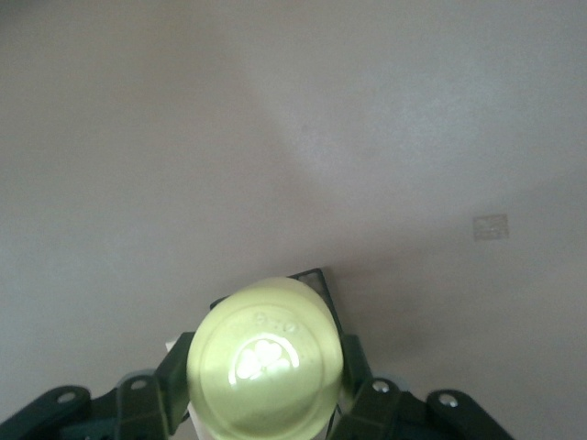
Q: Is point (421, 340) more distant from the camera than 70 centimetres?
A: Nope.
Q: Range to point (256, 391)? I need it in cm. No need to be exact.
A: 12 centimetres.
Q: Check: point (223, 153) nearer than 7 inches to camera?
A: Nope.
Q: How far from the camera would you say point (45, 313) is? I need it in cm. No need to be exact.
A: 47 centimetres.
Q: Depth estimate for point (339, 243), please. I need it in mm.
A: 365 millimetres.
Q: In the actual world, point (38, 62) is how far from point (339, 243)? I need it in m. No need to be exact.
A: 0.43 metres.
